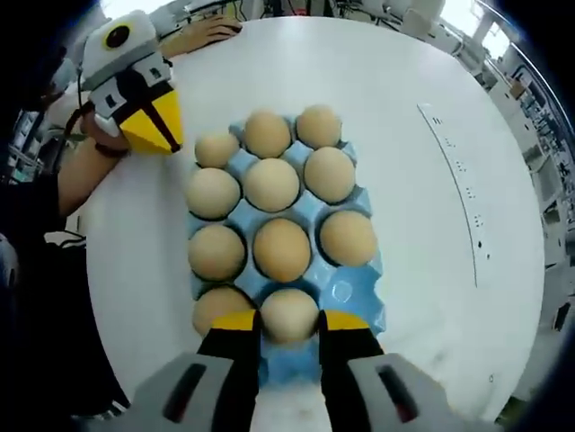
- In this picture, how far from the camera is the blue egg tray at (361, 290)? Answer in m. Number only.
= 0.14
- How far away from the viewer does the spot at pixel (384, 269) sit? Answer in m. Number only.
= 0.17
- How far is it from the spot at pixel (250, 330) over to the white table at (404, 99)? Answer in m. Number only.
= 0.35
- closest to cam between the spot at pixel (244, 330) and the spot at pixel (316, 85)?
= spot at pixel (244, 330)
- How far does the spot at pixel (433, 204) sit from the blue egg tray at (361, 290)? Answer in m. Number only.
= 0.14
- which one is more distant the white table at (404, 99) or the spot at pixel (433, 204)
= white table at (404, 99)
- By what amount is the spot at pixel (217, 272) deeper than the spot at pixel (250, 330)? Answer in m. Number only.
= 0.04
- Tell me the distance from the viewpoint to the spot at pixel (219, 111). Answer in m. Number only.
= 0.21
